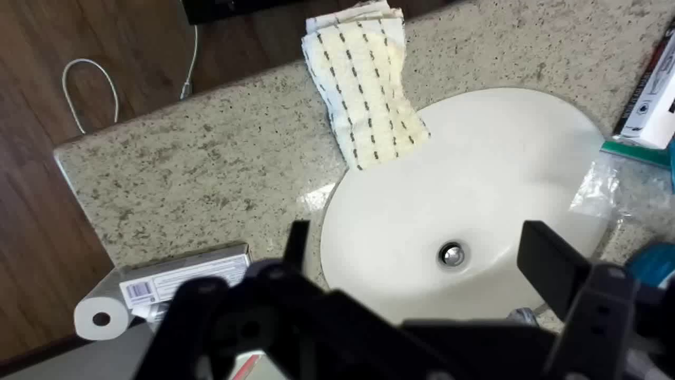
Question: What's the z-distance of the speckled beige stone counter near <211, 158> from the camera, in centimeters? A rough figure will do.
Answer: I'd say 44 centimeters.

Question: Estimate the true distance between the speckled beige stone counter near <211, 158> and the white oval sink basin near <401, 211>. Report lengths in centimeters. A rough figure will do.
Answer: About 24 centimeters.

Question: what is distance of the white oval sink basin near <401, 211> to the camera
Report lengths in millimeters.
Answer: Depth: 494 millimeters.

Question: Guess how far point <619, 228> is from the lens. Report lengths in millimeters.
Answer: Looks like 548 millimeters.

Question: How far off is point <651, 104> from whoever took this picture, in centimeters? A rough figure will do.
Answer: That's 47 centimeters.

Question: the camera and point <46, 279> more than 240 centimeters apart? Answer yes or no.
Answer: No

